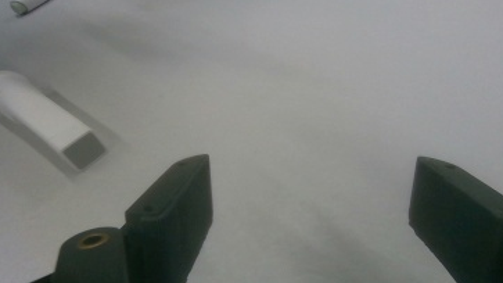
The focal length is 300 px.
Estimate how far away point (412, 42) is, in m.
0.22
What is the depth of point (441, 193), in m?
0.08
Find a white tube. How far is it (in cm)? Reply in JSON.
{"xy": [17, 100], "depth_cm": 17.2}
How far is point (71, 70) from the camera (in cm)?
22.4
